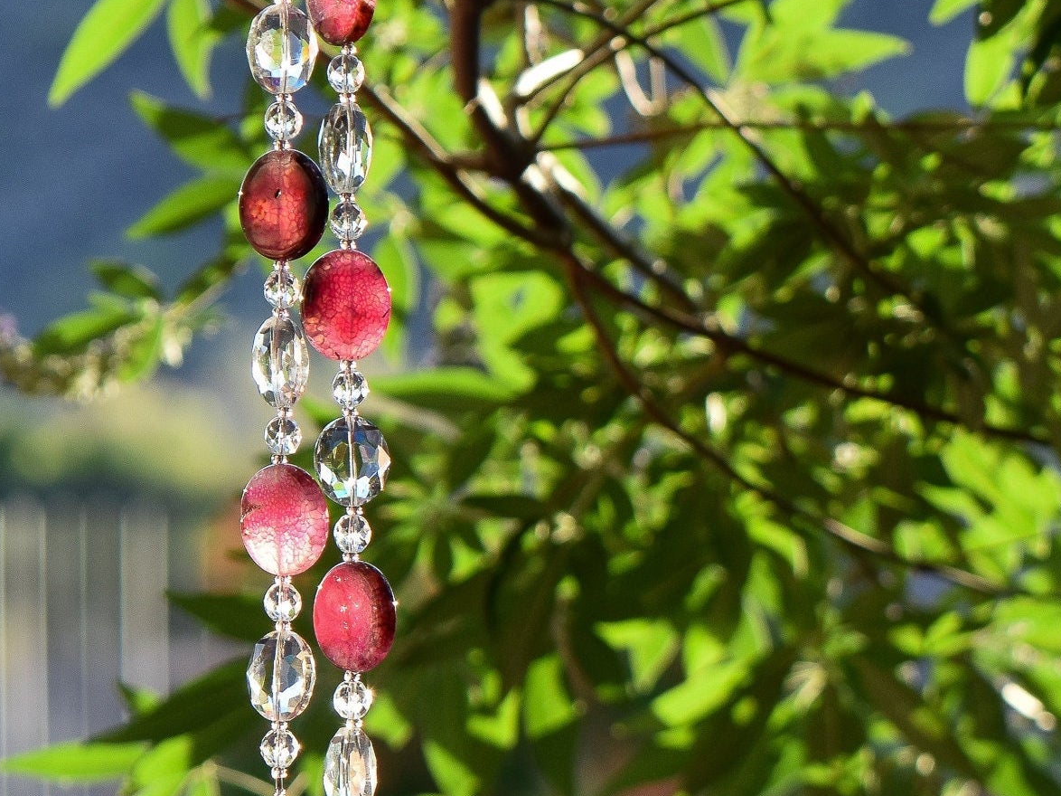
distance from camera to the pink agate slice bead at column 284, row 520	51 cm
